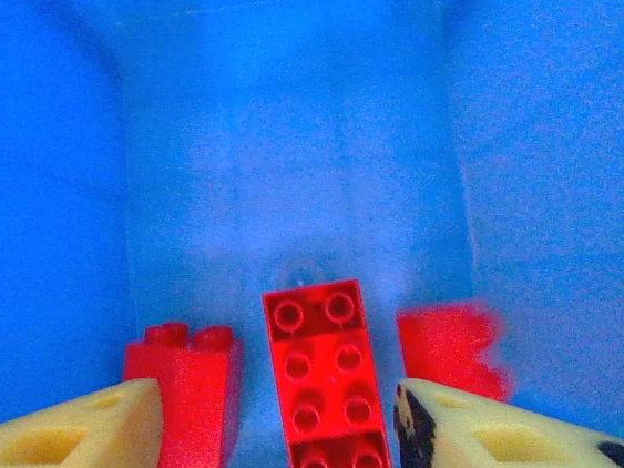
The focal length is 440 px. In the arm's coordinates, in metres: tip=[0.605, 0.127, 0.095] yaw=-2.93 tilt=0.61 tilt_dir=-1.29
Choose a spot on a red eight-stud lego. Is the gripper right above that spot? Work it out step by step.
Red eight-stud lego: pixel (326, 386)
Spot straight below the gripper: (283, 371)
Error right in the image ~ 0.013 m
Error up in the image ~ -0.004 m
Image right, in the arm's axes = (cos(yaw), sin(yaw)) = (cos(-2.93), sin(-2.93)) = (-0.978, -0.210)
Image up, in the arm's axes = (-sin(yaw), cos(yaw)) = (0.210, -0.978)
Move = error right * image right + error up * image up = 0.013 * (-0.978, -0.210) + (-0.004) * (0.210, -0.978) = (-0.014, 0.001) m
New position = tip + move = (0.605, 0.127) + (-0.014, 0.001) = (0.591, 0.128) m
Length of the move = sqrt((-0.014)**2 + 0.001**2) = 0.014 m
Lined up (within 0.02 m)? 0.014 < 0.02, so yes
